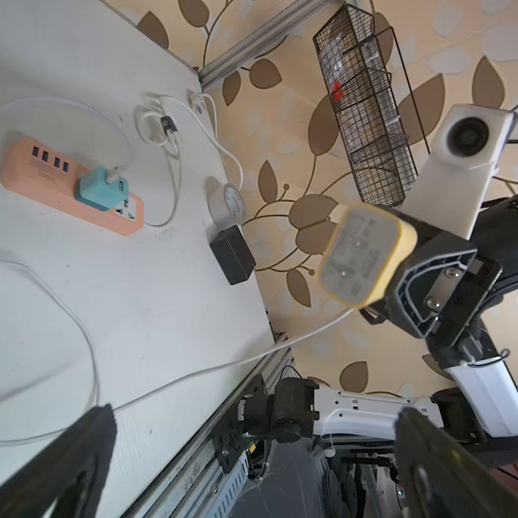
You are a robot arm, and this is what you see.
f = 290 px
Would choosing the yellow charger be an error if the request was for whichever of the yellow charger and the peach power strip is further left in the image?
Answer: yes
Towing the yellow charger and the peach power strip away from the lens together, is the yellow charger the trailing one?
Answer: yes
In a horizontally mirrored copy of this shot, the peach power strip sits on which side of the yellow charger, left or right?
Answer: right
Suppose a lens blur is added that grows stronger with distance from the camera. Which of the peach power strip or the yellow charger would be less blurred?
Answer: the yellow charger
